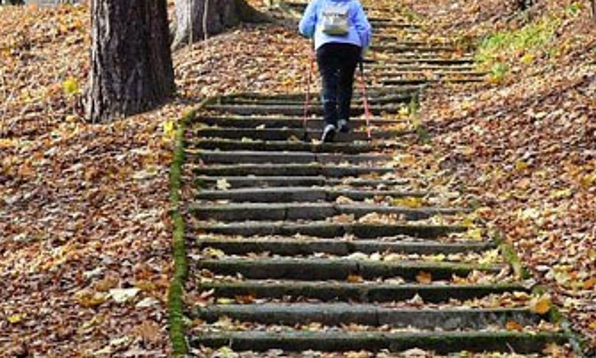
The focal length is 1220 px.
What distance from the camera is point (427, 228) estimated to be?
1008 centimetres

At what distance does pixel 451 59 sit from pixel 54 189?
7.40 metres

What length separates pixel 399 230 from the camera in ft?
33.1

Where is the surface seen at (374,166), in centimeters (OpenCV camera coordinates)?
(75, -12, 1196)

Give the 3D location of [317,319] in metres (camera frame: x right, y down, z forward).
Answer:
(0.13, 0.96, 8.38)

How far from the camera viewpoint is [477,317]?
829cm

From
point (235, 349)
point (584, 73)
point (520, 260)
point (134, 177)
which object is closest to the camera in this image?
point (235, 349)

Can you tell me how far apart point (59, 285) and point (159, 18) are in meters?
4.90

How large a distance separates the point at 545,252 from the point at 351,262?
1.49 metres

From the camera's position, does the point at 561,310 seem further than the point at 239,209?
No

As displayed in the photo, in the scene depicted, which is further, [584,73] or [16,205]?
[584,73]

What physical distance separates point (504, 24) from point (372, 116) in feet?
15.2

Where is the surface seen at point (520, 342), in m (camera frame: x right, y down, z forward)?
(1.42, 1.05, 7.88)

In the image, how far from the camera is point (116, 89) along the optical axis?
12836 mm

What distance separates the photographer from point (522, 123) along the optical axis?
41.0 ft

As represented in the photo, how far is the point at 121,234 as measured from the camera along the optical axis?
380 inches

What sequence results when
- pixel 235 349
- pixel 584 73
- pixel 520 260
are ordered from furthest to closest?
pixel 584 73, pixel 520 260, pixel 235 349

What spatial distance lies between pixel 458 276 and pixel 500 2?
10.8 m

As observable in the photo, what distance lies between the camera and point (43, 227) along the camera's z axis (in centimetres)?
1009

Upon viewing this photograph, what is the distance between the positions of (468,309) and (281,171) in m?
3.91

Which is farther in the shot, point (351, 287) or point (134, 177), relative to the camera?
point (134, 177)

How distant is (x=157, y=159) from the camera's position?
1144 cm

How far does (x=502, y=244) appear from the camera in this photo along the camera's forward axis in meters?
9.54
